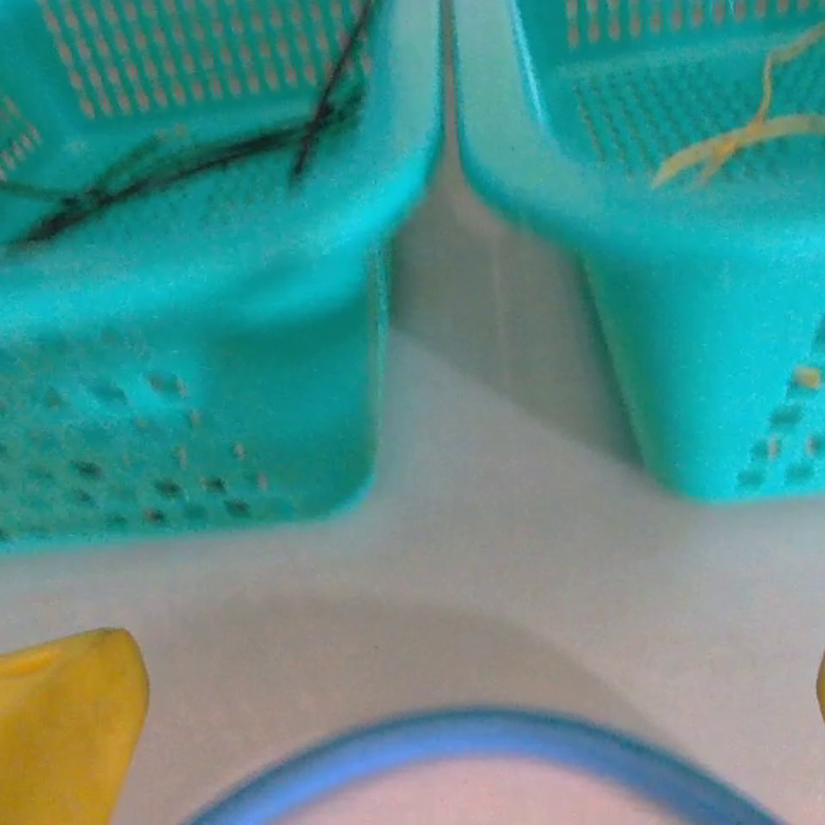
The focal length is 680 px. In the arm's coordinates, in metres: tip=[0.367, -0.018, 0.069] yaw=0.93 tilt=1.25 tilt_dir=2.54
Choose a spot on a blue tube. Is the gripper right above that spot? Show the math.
Blue tube: at (614, 757)
Spot straight below the gripper: (511, 786)
Error right in the picture ≈ 0.021 m
Error up in the picture ≈ 0.004 m
Picture right, in the arm's axes = (cos(yaw), sin(yaw)) = (cos(0.93), sin(0.93)) = (0.598, 0.802)
Picture up, in the arm's axes = (-sin(yaw), cos(yaw)) = (-0.802, 0.598)
Move = error right × picture right + error up × picture up = 0.021 × (0.598, 0.802) + 0.004 × (-0.802, 0.598) = (0.009, 0.019) m
Target = tip + move = (0.367, -0.018) + (0.009, 0.019) = (0.376, 0.001) m
Distance to move = √(0.009² + 0.019²) = 0.021 m
Lined up (within 0.02 m)? 0.021 ≥ 0.02, so no
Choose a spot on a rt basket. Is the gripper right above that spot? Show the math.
Rt basket: at (808, 305)
Spot straight below the gripper: (511, 786)
Error right in the picture ≈ 0.050 m
Error up in the picture ≈ 0.036 m
Picture right, in the arm's axes = (cos(yaw), sin(yaw)) = (cos(0.93), sin(0.93)) = (0.598, 0.802)
Picture up, in the arm's axes = (-sin(yaw), cos(yaw)) = (-0.802, 0.598)
Move = error right × picture right + error up × picture up = 0.050 × (0.598, 0.802) + 0.036 × (-0.802, 0.598) = (0.001, 0.062) m
Target = tip + move = (0.367, -0.018) + (0.001, 0.062) = (0.368, 0.044) m
Distance to move = √(0.001² + 0.062²) = 0.062 m
Lined up (within 0.02 m)? 0.062 ≥ 0.02, so no
